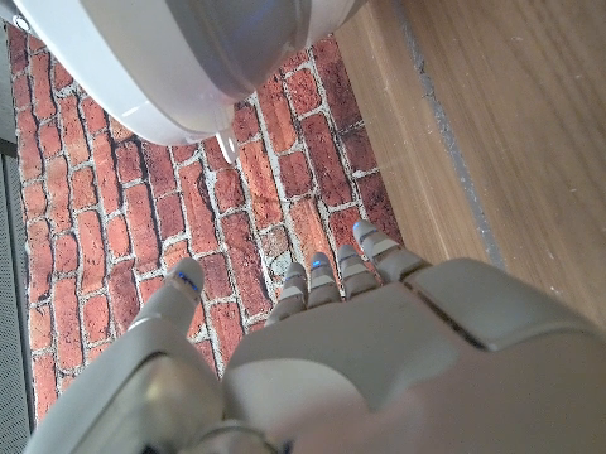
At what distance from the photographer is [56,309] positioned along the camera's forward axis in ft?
1.824

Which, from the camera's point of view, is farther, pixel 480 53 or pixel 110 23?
pixel 480 53

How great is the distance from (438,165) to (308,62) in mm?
405

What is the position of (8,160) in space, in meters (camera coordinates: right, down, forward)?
(-1.447, -0.299, 1.250)

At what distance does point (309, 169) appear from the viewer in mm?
561

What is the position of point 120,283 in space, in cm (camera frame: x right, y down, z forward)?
(-38.7, 10.9, 55.6)

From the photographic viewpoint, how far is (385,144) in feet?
1.495

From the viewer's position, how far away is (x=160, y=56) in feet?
0.351

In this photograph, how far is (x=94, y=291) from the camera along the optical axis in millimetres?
557

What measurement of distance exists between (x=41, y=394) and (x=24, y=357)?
3.003 feet

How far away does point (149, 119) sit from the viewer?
11.9 centimetres

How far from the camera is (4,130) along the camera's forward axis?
4.020 ft

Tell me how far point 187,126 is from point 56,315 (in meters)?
0.668

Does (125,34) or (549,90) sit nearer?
(125,34)

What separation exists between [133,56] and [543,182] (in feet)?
0.728

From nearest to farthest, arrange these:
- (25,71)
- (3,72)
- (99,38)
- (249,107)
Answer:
(99,38) → (249,107) → (25,71) → (3,72)

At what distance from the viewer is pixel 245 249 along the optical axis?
1.787 feet

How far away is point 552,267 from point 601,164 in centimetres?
7.3

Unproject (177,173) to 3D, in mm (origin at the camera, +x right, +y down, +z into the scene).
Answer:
(-275, -107, 589)

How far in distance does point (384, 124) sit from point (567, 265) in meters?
0.302

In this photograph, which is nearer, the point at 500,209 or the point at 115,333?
the point at 500,209

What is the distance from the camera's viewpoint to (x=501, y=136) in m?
0.204

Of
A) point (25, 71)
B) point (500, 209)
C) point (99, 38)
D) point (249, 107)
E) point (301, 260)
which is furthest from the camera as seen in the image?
point (25, 71)
